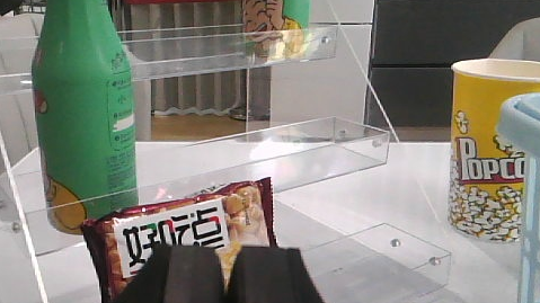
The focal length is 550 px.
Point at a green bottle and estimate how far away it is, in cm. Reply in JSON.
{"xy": [81, 65], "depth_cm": 35.2}
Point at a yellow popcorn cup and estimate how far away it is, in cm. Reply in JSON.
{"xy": [487, 165], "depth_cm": 56.0}
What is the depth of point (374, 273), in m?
0.530
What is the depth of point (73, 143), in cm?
36.4
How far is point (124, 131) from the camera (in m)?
0.378
